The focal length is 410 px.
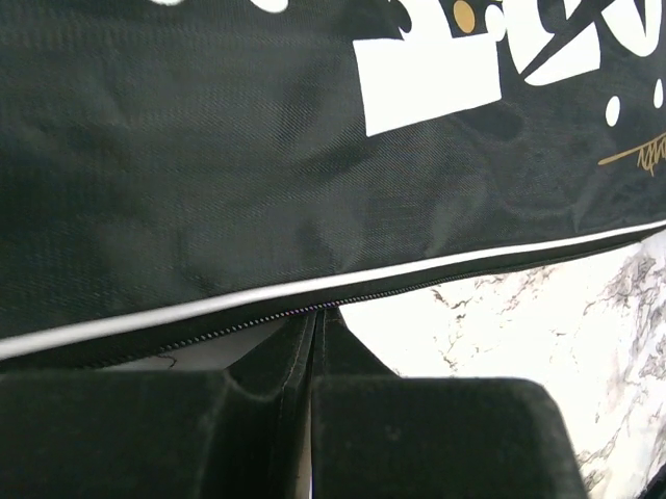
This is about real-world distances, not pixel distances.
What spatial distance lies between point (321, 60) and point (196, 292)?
78 millimetres

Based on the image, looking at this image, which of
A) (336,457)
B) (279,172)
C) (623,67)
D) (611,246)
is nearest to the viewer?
(336,457)

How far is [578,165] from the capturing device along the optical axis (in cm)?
21.0

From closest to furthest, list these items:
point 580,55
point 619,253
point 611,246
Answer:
point 580,55, point 611,246, point 619,253

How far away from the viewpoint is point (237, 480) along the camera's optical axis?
1.84 inches

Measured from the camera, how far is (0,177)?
0.288 ft

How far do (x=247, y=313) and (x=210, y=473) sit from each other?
0.088m

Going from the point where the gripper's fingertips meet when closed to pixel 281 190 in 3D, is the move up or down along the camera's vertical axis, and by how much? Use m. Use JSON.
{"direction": "up", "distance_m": 0.038}

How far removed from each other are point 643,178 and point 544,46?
13.0 cm

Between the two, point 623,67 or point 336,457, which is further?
point 623,67

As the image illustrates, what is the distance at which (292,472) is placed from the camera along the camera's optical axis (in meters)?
0.070

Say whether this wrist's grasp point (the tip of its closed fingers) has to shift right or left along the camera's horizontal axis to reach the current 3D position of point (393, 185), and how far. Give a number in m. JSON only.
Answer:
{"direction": "right", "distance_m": 0.027}

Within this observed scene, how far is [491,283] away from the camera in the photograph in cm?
21.9

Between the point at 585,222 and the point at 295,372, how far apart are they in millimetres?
204

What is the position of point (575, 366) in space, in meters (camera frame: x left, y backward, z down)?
(-0.167, -0.280, 0.078)

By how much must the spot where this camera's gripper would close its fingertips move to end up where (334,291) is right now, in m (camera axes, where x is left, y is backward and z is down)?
(-0.006, 0.014, -0.006)

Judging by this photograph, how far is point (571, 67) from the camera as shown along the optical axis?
19.6cm

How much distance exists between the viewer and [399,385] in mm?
34

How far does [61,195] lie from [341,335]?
0.245 ft

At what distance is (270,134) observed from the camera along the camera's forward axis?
0.117 meters

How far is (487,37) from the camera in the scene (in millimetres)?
160

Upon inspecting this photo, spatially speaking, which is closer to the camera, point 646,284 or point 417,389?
point 417,389

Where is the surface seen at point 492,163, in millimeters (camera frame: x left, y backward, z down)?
(-67, -173, -39)

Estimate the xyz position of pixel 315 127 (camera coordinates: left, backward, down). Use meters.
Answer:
(0.006, -0.124, -0.039)

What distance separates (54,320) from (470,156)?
149 millimetres

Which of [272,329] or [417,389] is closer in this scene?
[417,389]

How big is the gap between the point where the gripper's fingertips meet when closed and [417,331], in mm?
61
